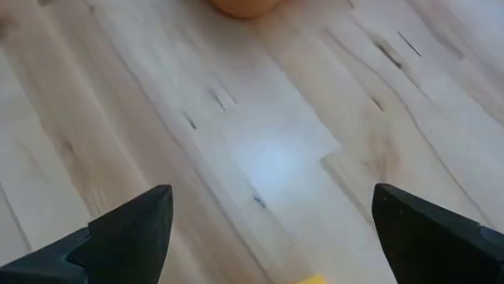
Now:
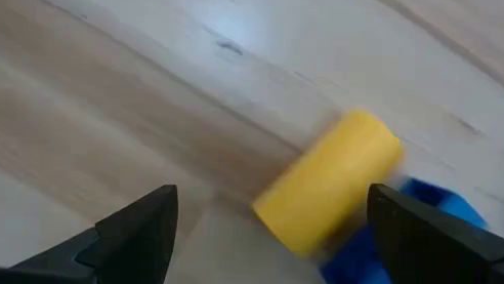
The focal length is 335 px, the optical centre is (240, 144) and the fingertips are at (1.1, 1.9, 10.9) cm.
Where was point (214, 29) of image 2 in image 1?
[255, 187]
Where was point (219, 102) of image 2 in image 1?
[239, 234]
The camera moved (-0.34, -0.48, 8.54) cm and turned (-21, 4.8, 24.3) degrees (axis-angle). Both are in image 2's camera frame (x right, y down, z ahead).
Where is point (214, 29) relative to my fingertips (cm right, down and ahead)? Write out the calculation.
In image 1: (255, 187)
Lens distortion: small
Without the rotation = (255, 187) rotated by (21, -4.8, -24.3) degrees = (218, 62)
Parallax in y = 62 − 29 = 33 px
Pixels from centre = 62 − 144 = -82 px
Depth = (focal length × move down − pixels from centre × move ahead) / parallax = (335 × (-0.48) − (-82) × 8.54) / 33 = (-160.8 − (-700.28)) / 33 = 539.48 / 33 = 16.3 cm
Right of the camera = (x − centre x) × depth / focal length = (214 − 240) × 16.3 / 335 = -1.3 cm
Down from the camera = (y − centre y) × depth / focal length = (29 − 144) × 16.3 / 335 = -5.6 cm
From the fingertips = (right, down, depth) − fingertips = (-1.3, -5.6, 16.3) − (1.1, 1.9, 10.9) = (-2.4, -7.5, 5.4) cm
Would closing now pinch that exact spot? no
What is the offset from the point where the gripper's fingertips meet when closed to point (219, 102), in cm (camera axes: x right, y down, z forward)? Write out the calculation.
In image 1: (239, 234)
Lens distortion: small
Without the rotation = (239, 234) rotated by (21, -4.8, -24.3) degrees = (222, 111)
Parallax in y = 111 − 102 = 9 px, too small to triangulate
Depth by eye ≈ 15.7 cm
Right of the camera = (x − centre x) × depth / focal length = (219 − 240) × 15.7 / 335 = -1.0 cm
Down from the camera = (y − centre y) × depth / focal length = (102 − 144) × 15.7 / 335 = -2.0 cm
From the fingertips = (right, down, depth) − fingertips = (-1.0, -2.0, 15.7) − (1.1, 1.9, 10.9) = (-2.1, -3.9, 4.8) cm
Would closing now pinch that exact spot? no
